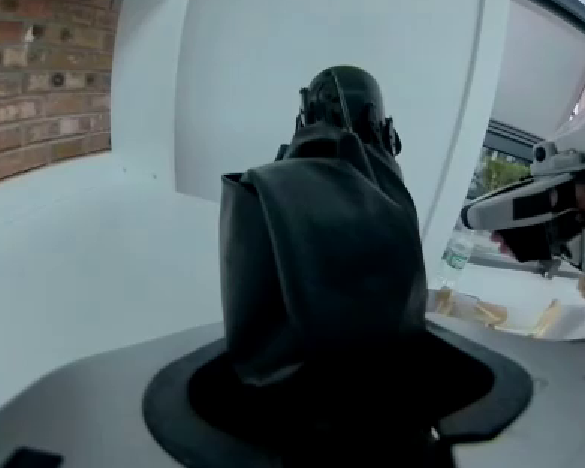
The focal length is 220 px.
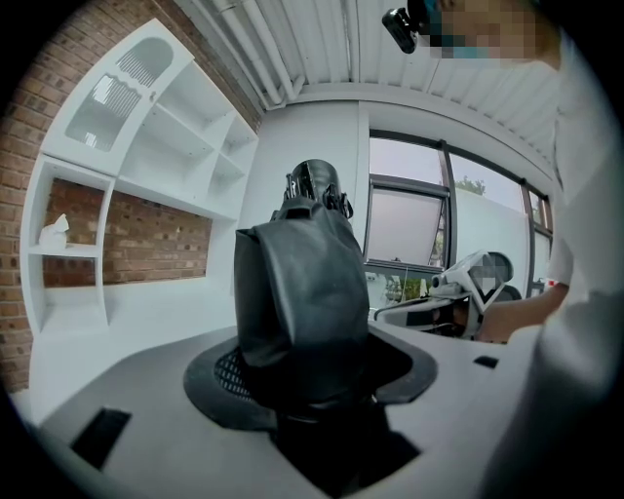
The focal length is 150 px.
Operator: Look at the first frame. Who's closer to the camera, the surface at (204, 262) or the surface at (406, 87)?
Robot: The surface at (204, 262), by the look of it.
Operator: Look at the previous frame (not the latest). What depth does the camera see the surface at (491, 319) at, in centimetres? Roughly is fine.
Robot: About 34 centimeters.
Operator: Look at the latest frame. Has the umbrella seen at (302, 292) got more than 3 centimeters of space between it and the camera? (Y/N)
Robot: Y
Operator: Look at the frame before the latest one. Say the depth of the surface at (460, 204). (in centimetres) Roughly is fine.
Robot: Looks like 65 centimeters.
